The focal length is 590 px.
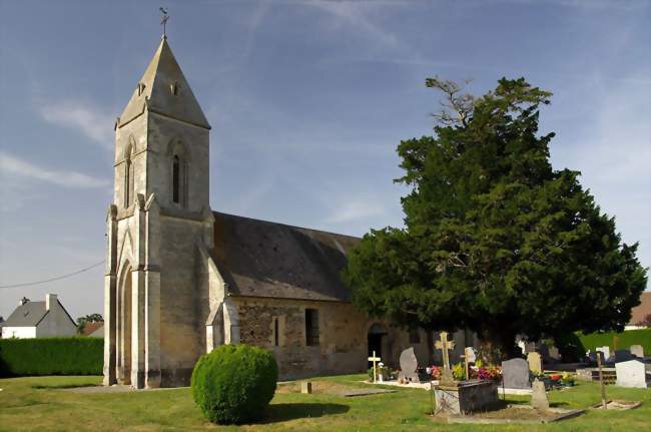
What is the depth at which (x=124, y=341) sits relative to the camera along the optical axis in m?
26.5

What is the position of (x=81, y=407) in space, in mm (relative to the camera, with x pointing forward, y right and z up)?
(17766, -7400, -5804)

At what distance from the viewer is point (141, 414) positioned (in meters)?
16.1

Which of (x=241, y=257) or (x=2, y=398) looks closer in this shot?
(x=2, y=398)

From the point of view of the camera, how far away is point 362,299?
27031 mm

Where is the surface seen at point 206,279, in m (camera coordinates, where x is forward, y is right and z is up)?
(26.34, -5.34, -2.84)

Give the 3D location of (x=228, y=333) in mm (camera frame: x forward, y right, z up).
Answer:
(24562, -4055, -4916)

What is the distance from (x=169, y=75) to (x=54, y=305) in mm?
43405

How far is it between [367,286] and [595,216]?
10110 millimetres

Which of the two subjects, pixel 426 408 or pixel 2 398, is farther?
pixel 2 398

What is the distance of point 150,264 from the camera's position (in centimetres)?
2495

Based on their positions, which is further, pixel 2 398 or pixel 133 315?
pixel 133 315

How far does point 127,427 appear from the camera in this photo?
555 inches

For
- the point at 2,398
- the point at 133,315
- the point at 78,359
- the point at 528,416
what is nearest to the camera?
the point at 528,416

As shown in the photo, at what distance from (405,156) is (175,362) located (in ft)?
45.3

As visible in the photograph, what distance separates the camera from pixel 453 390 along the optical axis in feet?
48.2

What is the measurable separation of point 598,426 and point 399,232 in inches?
521

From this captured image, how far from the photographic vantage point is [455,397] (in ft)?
48.1

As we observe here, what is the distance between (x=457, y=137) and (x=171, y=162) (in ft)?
43.0

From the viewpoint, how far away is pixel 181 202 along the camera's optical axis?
27.3 meters

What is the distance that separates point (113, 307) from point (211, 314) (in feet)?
17.4

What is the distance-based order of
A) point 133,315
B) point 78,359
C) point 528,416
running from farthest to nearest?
point 78,359
point 133,315
point 528,416

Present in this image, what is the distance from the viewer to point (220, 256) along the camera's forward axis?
27.5 meters
